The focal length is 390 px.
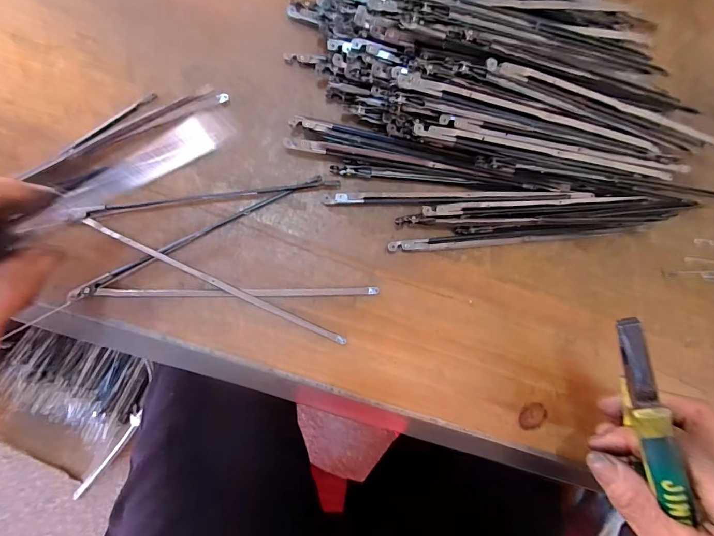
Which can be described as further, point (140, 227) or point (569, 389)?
point (569, 389)

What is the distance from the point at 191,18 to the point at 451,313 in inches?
10.38

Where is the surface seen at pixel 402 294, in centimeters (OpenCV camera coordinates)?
(3.1, 1.9, 26.4)

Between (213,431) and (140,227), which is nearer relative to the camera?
(140,227)

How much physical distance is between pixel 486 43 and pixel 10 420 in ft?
3.23

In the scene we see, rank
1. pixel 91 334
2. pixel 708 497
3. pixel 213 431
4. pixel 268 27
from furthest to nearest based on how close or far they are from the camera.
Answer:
pixel 213 431 → pixel 268 27 → pixel 91 334 → pixel 708 497

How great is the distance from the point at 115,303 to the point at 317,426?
754mm

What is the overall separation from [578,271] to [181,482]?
356mm

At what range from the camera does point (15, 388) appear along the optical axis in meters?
0.73

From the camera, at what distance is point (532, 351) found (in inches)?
10.84

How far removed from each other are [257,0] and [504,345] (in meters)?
0.29

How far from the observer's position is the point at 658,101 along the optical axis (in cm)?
26.6

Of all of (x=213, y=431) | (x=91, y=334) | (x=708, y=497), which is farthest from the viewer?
(x=213, y=431)

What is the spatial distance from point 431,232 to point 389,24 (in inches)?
5.07

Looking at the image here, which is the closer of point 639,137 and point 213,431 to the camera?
point 639,137

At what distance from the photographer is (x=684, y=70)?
30.2 centimetres

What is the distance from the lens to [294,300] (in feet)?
0.84

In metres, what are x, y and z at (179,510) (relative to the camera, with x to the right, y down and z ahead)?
(-0.145, 0.200, 0.313)

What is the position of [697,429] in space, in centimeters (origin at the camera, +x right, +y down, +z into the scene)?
(18.7, 8.9, 21.6)

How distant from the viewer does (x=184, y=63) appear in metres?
0.26

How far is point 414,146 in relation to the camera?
0.26 metres

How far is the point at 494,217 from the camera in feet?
0.88

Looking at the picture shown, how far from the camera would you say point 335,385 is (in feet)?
0.84
